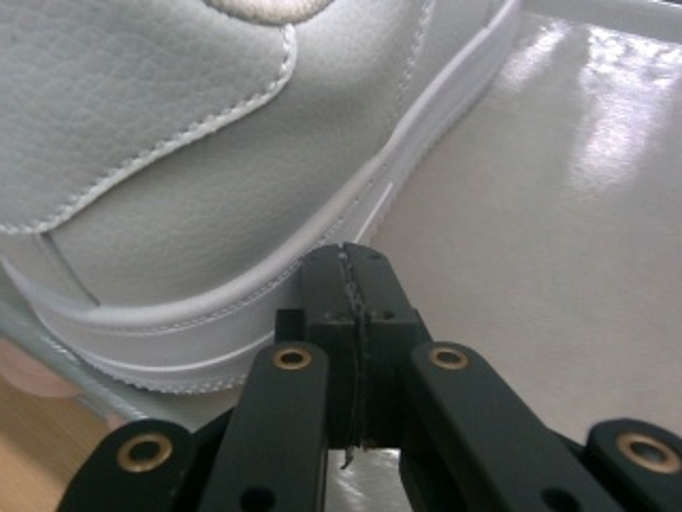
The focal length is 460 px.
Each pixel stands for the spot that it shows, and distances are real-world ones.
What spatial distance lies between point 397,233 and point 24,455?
0.877ft

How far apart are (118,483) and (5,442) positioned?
1.005ft

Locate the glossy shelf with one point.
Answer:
(597,214)

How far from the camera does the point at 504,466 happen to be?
0.176 ft

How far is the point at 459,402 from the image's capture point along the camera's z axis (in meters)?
0.064

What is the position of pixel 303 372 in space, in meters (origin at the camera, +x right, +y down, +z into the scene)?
(-0.006, 0.017, 0.069)

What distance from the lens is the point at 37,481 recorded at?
0.864 feet

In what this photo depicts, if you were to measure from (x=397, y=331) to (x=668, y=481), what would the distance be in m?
0.039

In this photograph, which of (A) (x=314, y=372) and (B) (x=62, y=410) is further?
(B) (x=62, y=410)

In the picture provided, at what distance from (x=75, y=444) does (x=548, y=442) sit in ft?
1.006

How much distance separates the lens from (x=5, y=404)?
288mm

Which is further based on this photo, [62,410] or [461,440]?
[62,410]

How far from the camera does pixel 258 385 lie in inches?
2.59

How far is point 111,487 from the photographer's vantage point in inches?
1.95

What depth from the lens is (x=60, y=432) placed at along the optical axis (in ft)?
0.920

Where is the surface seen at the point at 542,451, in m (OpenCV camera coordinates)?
(0.023, 0.023, 0.056)

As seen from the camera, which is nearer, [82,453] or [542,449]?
[542,449]

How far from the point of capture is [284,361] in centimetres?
7.4
